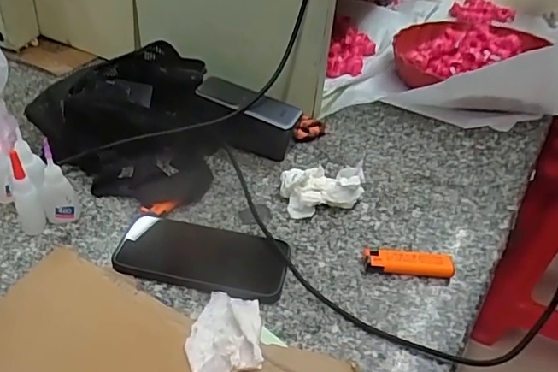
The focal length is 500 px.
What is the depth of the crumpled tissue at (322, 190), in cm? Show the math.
Opposite edges: (281, 195), (363, 187)
Physical span parallel to the image plane ≈ 9.2 cm
Span in the image = √((363 - 281)² + (195 - 187)²) = 82 px
Distance = focal length · physical span / span in the image = 500 · 9.2 / 82 = 56.1 cm
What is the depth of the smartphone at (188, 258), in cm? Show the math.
Opposite edges: (120, 242), (285, 274)
Physical span parallel to the image plane ≈ 16.4 cm
Span in the image = √((285 - 120)² + (274 - 242)²) = 168 px
Distance = focal length · physical span / span in the image = 500 · 16.4 / 168 = 48.8 cm
